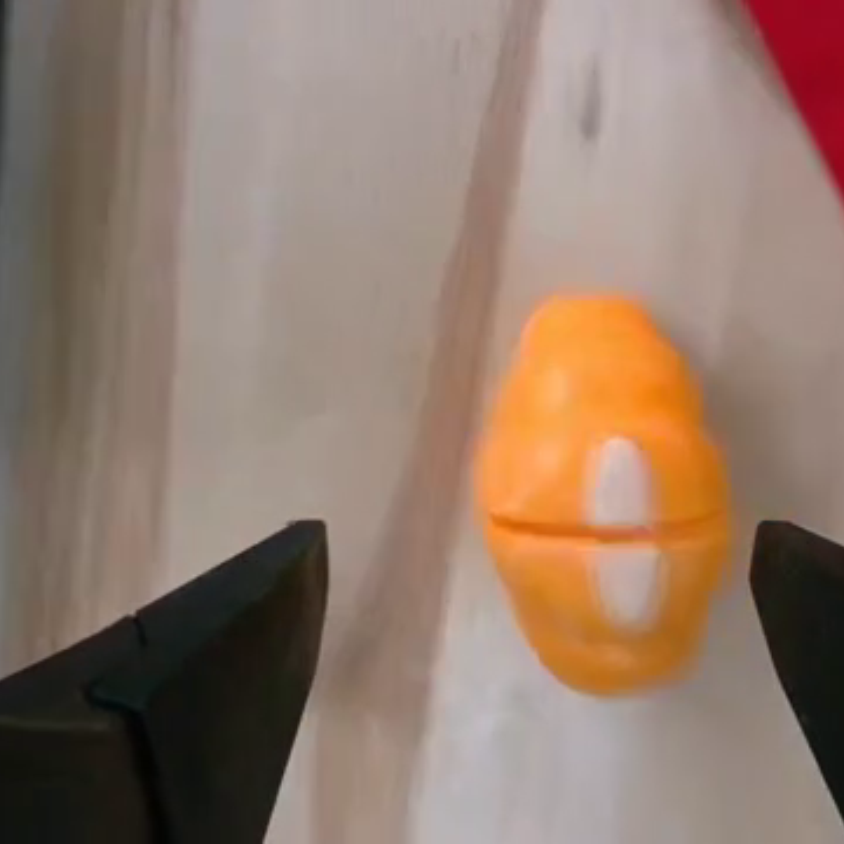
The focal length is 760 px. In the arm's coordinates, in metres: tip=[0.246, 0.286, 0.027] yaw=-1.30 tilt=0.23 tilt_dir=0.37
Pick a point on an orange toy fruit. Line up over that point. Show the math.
Orange toy fruit: pixel (601, 479)
Where the gripper would land: (554, 546)
Gap right in the picture ~ 0.007 m
Gap up in the picture ~ 0.010 m
Picture right, in the arm's axes = (cos(yaw), sin(yaw)) = (cos(-1.30), sin(-1.30)) = (0.267, -0.964)
Picture up, in the arm's axes = (-sin(yaw), cos(yaw)) = (0.964, 0.267)
Move = gap right * picture right + gap up * picture up = 0.007 * (0.267, -0.964) + 0.010 * (0.964, 0.267) = (0.012, -0.004) m
Goal = tip + move = (0.246, 0.286) + (0.012, -0.004) = (0.258, 0.282) m
Length of the move = sqrt(0.012**2 + (-0.004)**2) = 0.013 m
Lined up before moving (within 0.02 m)? 0.013 < 0.02, so yes
